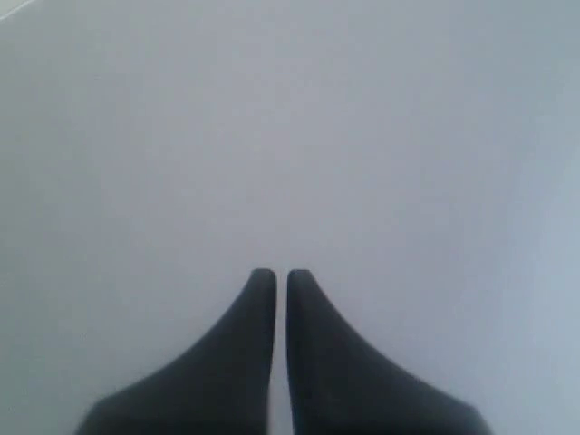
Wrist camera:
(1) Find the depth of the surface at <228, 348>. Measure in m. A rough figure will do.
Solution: 0.07
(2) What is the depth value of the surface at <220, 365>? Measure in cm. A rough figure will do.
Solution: 7
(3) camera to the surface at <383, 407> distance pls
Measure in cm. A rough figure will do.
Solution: 5
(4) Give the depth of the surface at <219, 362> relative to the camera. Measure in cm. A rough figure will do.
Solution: 7
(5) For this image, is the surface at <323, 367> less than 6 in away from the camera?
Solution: yep
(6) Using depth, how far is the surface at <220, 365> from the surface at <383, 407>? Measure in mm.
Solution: 26
